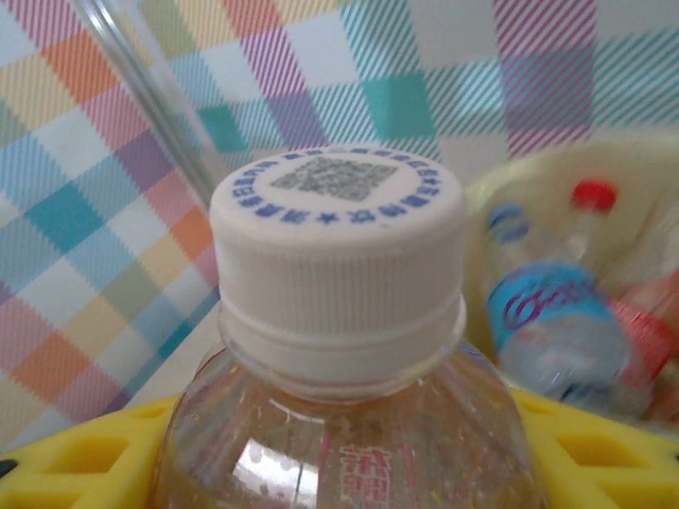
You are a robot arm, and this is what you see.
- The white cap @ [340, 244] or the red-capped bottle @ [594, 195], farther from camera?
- The farther one is the red-capped bottle.
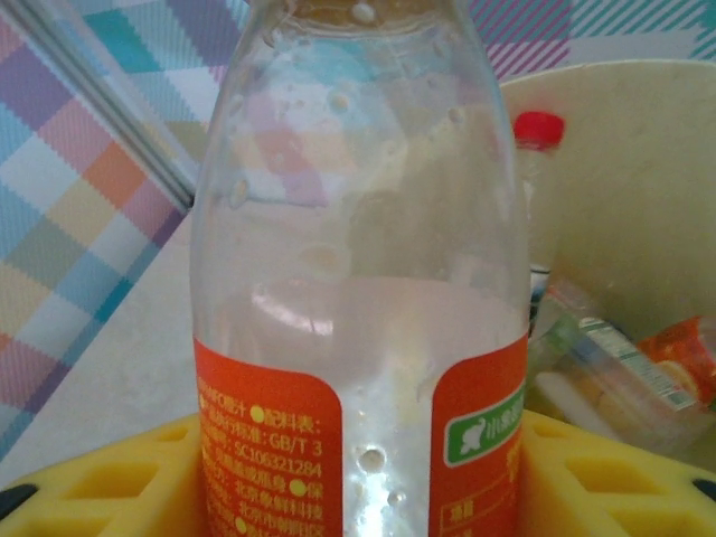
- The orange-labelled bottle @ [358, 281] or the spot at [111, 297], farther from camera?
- The farther one is the spot at [111, 297].
